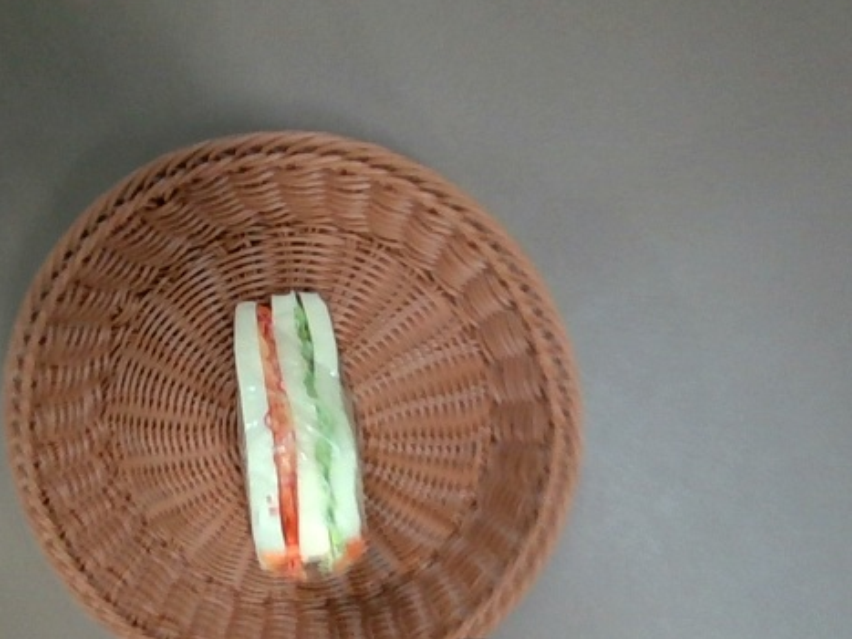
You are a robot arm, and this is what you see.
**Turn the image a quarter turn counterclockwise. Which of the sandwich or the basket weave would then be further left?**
the basket weave

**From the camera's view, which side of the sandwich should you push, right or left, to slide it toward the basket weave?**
left

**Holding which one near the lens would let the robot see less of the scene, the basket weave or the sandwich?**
the basket weave

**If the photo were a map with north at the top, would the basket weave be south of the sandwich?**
no

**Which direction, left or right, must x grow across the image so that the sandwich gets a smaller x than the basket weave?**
right

